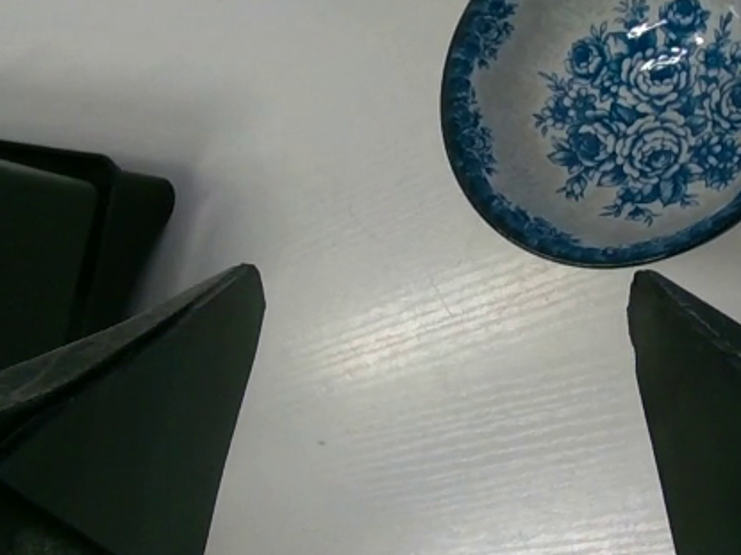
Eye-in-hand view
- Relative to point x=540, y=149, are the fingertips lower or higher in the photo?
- The fingertips are lower in the photo.
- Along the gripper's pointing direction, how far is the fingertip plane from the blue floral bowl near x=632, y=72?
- That'd be 4.7 in.
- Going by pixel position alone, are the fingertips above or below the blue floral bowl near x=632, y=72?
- In the image, the fingertips are below the blue floral bowl near x=632, y=72.
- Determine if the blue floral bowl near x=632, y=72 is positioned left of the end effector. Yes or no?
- no
